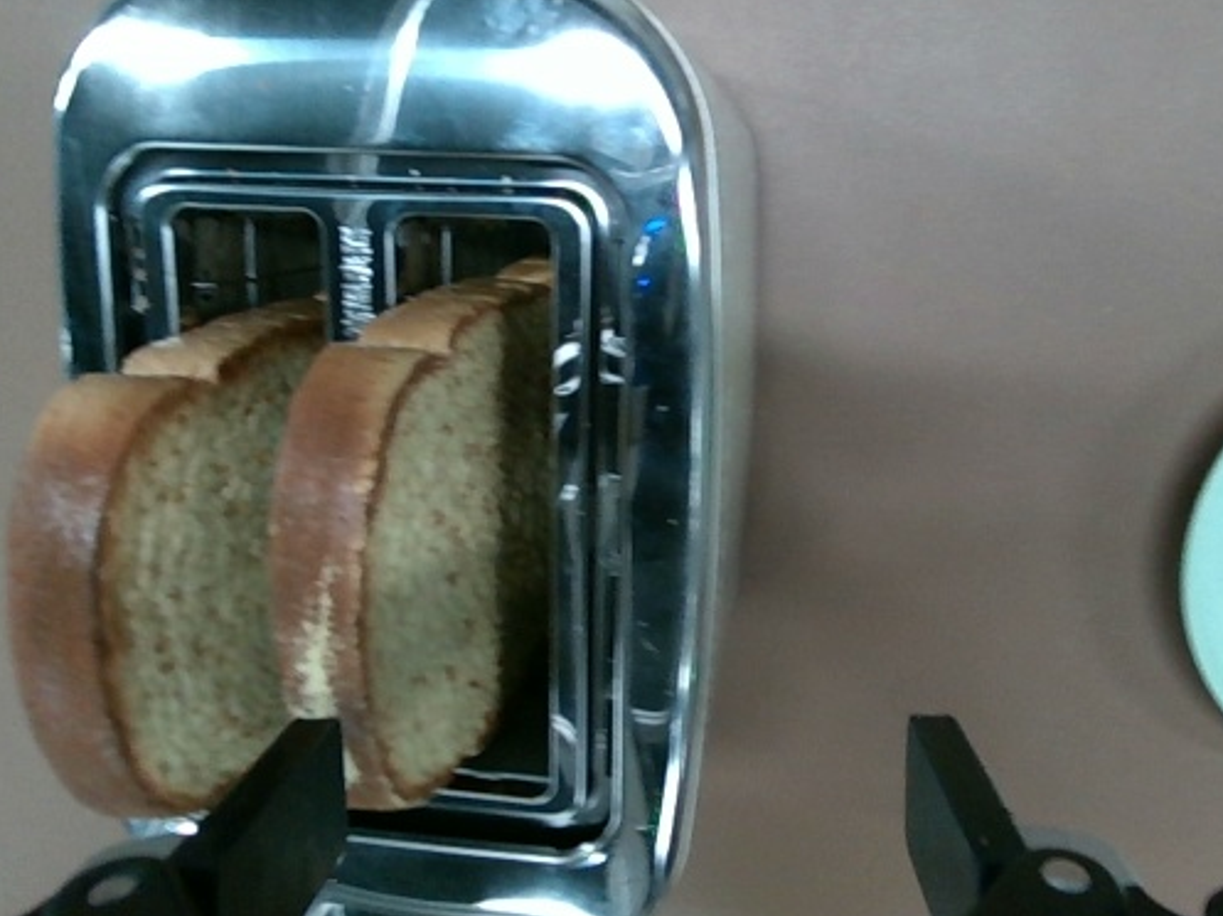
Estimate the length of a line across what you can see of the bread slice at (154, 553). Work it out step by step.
Real size ~ 9.9 cm
Edge pixels: (129, 816), (175, 341)
Size in pixels = sqrt((175 - 129)**2 + (816 - 341)**2) = 477 px
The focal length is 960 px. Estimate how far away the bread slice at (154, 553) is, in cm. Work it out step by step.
Distance = focal length * real size / size in pixels = 960 * 9.9 / 477 = 19.9 cm
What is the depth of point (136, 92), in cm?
20.3
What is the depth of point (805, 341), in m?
0.383
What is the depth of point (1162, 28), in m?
0.344
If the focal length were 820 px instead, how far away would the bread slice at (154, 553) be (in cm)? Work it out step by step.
Distance = focal length * real size / size in pixels = 820 * 9.9 / 477 = 17.0 cm
